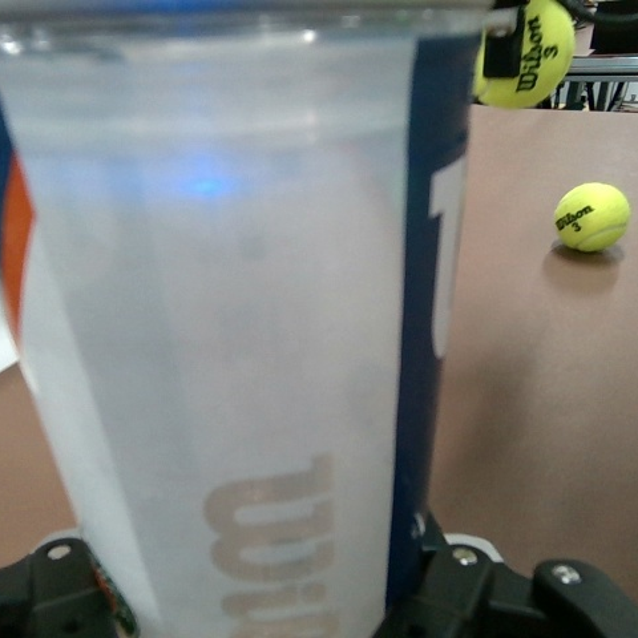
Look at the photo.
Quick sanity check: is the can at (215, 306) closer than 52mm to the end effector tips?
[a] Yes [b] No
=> b
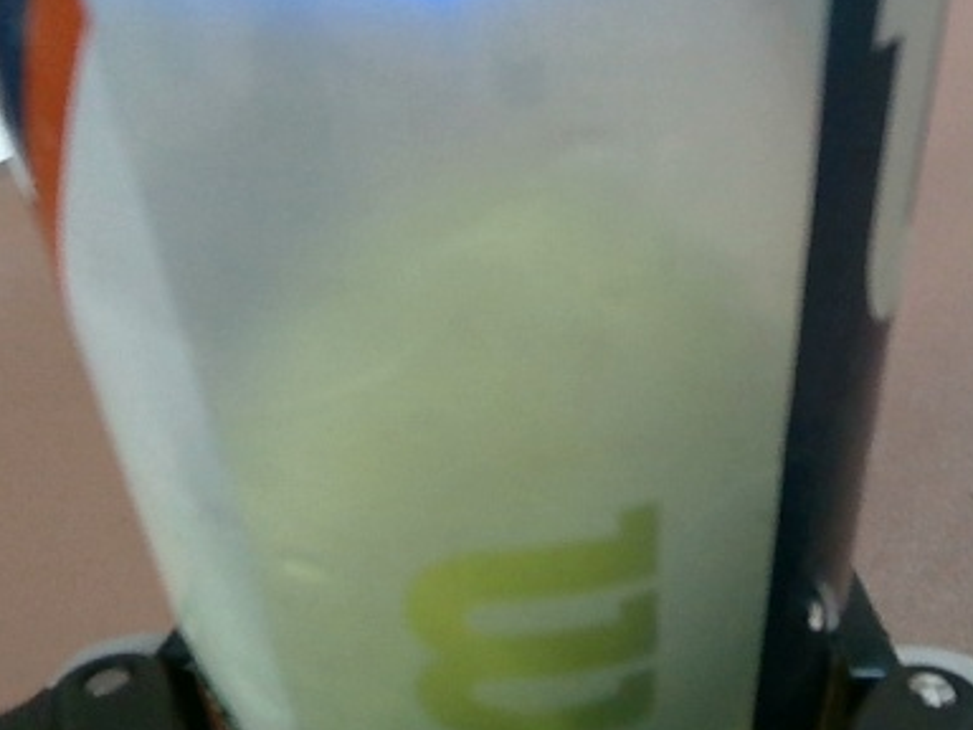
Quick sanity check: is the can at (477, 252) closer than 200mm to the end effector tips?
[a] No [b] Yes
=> b
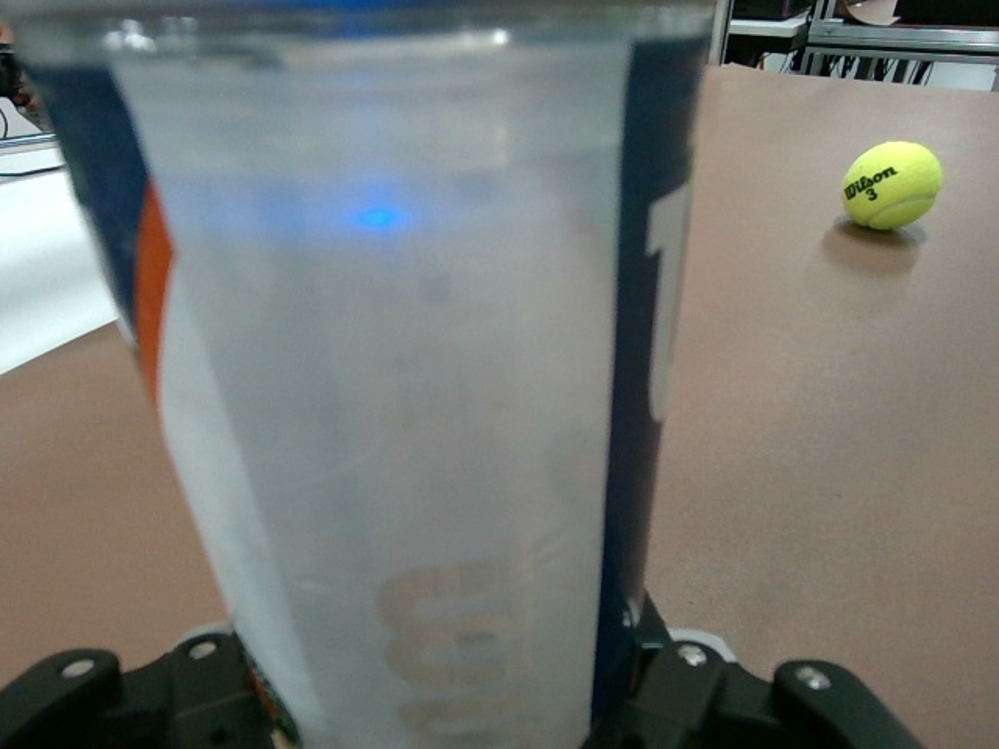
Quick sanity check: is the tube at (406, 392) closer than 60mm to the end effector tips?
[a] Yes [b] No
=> b
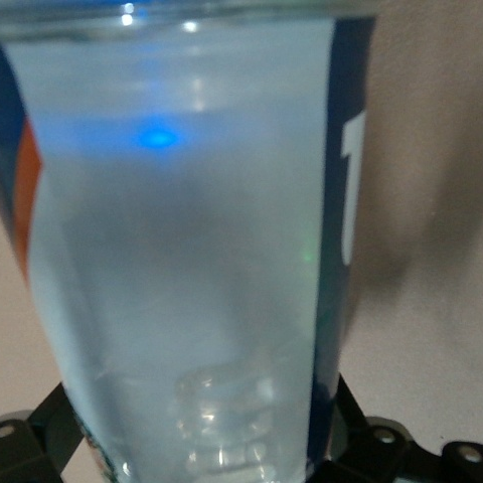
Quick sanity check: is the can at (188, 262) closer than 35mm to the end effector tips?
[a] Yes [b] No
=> b
